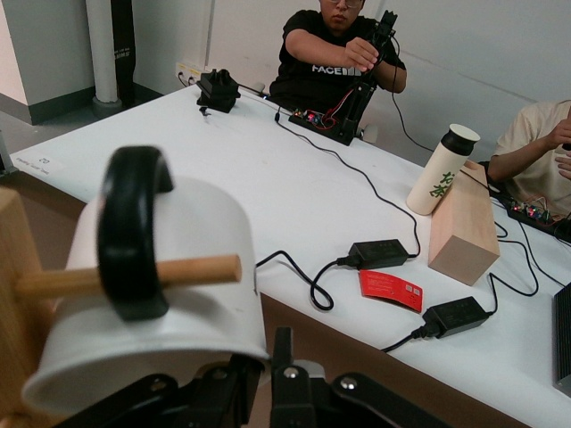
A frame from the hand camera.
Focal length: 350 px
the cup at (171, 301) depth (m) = 0.111
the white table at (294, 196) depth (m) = 0.752
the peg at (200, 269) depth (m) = 0.105
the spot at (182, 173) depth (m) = 0.707
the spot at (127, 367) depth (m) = 0.159
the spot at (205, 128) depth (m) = 0.870
